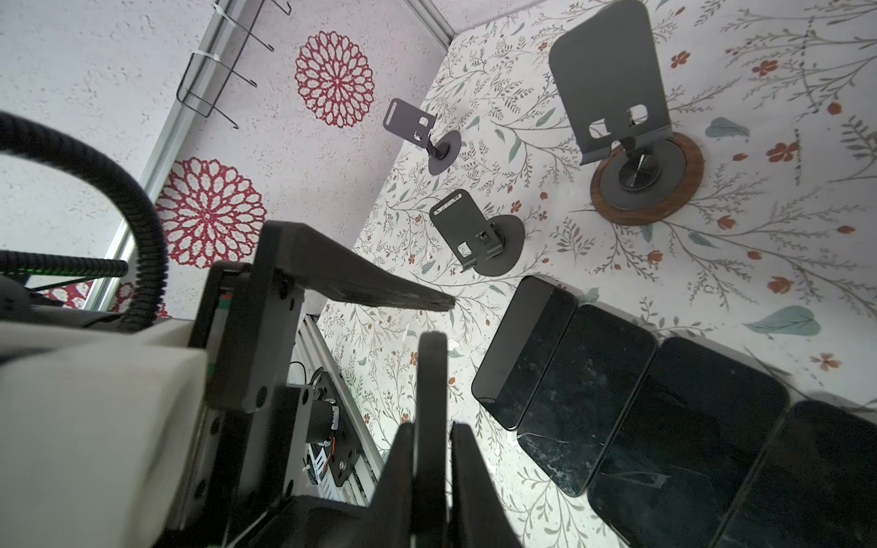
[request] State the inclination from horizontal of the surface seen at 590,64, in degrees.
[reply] 68
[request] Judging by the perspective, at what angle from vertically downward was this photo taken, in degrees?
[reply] 49
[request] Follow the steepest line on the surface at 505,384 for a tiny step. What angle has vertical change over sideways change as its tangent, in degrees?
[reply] 4
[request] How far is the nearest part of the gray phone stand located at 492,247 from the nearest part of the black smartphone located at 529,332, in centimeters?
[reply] 3.6
